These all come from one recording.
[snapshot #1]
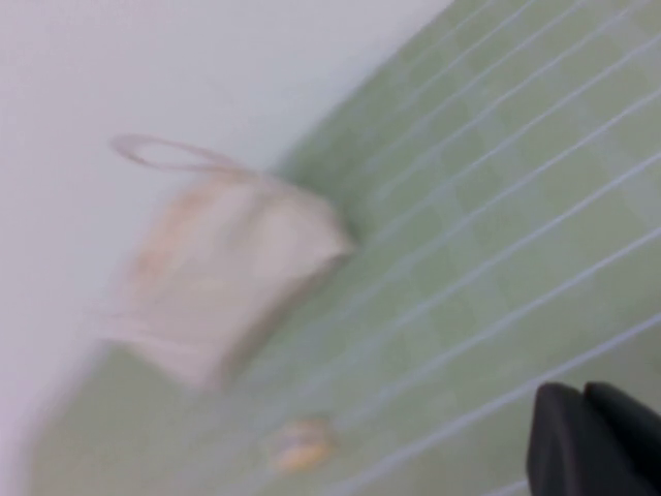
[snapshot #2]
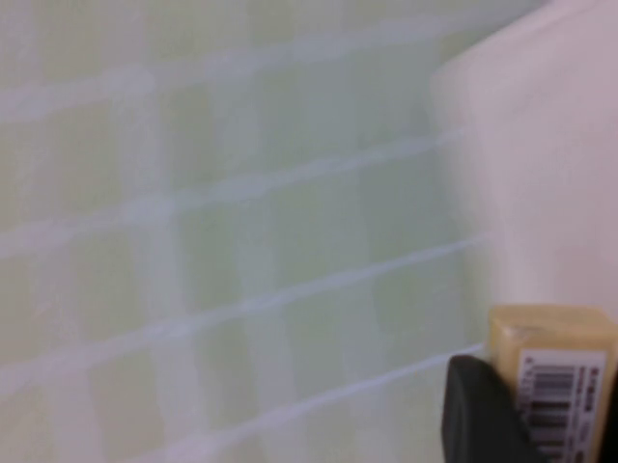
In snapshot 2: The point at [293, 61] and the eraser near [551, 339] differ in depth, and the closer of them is the eraser near [551, 339].
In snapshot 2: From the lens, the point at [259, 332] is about 26 centimetres away.
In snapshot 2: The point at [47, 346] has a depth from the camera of 24 centimetres.
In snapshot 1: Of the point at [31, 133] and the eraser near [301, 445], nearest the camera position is the eraser near [301, 445].
